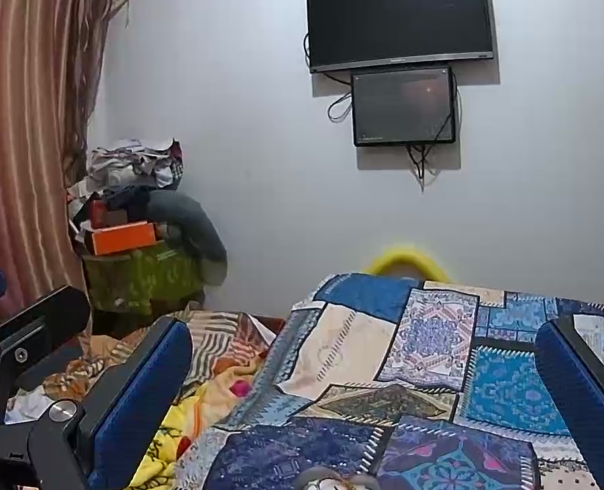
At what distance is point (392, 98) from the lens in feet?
4.761

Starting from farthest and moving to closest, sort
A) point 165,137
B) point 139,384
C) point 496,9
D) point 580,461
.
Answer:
point 165,137 > point 496,9 > point 580,461 > point 139,384

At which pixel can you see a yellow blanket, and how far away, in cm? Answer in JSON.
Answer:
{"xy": [152, 476], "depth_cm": 56.9}

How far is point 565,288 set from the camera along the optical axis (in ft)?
4.641

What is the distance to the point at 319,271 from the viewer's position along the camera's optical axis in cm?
184.4

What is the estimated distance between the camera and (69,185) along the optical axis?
78.59 inches

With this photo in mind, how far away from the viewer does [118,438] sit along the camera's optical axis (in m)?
0.078

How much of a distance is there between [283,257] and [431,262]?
2.184 feet

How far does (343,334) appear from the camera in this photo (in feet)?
2.864

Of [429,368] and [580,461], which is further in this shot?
[429,368]

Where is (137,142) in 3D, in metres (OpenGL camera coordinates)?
(-0.829, 0.488, -1.912)

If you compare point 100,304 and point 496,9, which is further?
point 100,304

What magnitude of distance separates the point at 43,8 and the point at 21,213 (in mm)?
1067

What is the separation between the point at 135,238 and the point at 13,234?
65.9 cm

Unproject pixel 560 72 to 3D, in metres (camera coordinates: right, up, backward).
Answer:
(0.951, 0.638, -1.225)

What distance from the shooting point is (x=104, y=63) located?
2.132 m

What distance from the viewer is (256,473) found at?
0.467m

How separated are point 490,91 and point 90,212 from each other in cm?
180.2
